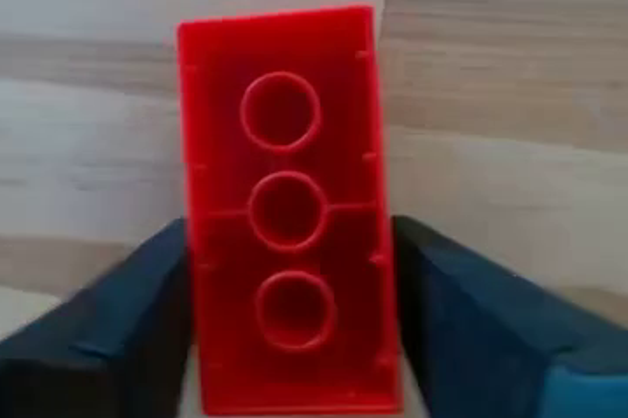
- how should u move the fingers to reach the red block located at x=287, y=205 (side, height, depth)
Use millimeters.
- Left by 4 millimeters, then up by 15 millimeters, then back by 15 millimeters
